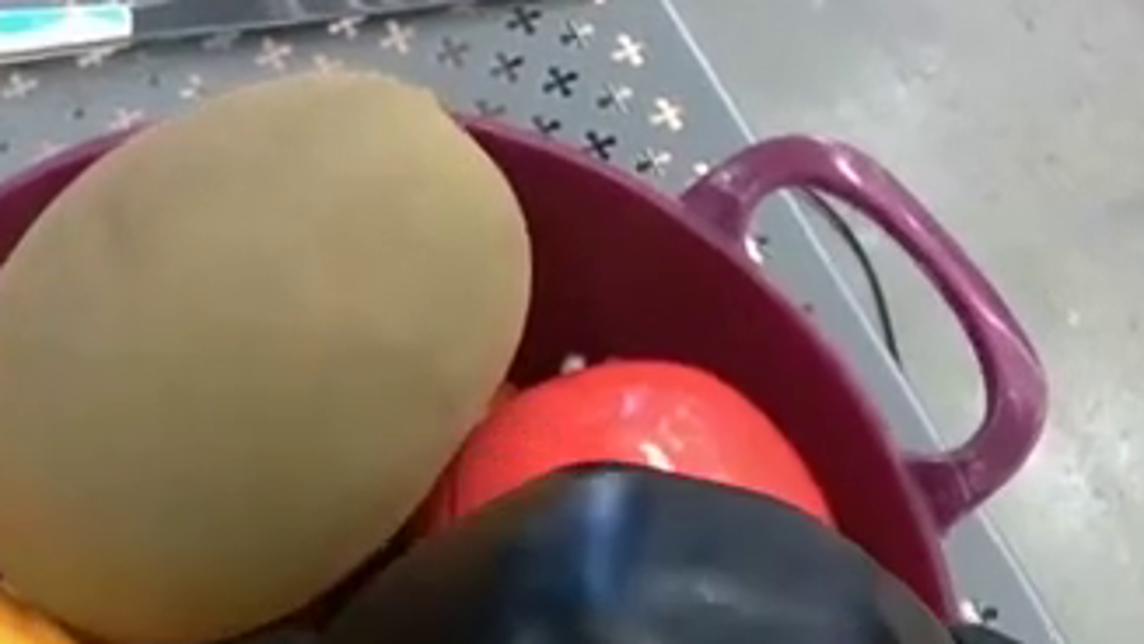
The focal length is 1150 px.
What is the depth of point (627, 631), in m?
0.075
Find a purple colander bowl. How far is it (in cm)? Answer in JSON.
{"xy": [746, 264], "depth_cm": 14.0}
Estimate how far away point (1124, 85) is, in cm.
134.3
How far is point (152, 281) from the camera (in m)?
0.111
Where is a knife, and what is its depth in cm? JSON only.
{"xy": [29, 19], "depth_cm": 22.1}
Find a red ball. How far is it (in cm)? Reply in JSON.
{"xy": [620, 428], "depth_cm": 12.6}
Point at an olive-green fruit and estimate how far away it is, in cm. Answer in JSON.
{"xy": [236, 344], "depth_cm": 11.1}
